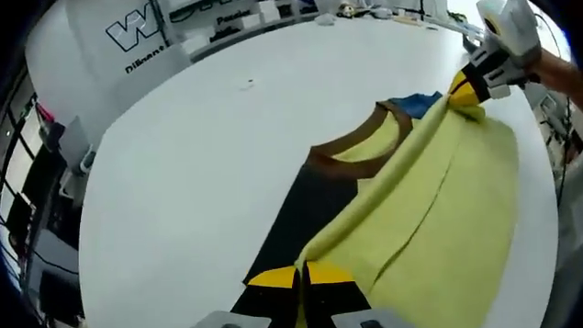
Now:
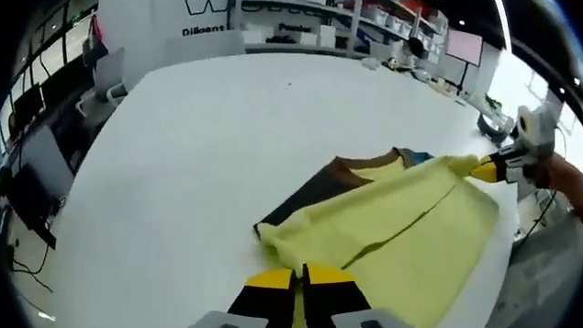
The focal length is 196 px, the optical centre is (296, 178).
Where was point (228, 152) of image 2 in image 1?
[211, 230]
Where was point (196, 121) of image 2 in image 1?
[160, 189]
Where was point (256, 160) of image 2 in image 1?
[251, 229]
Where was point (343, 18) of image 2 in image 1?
out of view
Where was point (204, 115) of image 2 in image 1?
[166, 174]
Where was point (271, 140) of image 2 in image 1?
[257, 184]
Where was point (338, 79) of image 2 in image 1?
[301, 50]
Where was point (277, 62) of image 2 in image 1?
[227, 58]
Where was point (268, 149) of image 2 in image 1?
[259, 202]
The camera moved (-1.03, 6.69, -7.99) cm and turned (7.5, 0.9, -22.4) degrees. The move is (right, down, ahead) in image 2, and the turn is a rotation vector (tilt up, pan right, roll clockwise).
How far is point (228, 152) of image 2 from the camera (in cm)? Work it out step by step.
Match in image 1: (211, 230)
Lens distortion: too large to triangulate
Estimated depth ≈ 23.7 cm
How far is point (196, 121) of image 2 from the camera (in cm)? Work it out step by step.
Match in image 1: (160, 189)
Lens distortion: too large to triangulate
Estimated depth ≈ 29.1 cm
